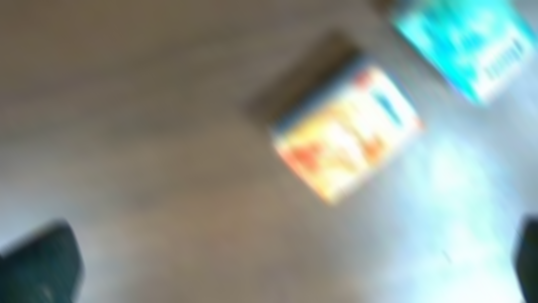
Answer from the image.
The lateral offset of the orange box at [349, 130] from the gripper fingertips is 0.028 m to the right.
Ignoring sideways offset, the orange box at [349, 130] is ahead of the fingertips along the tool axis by 0.148 m.
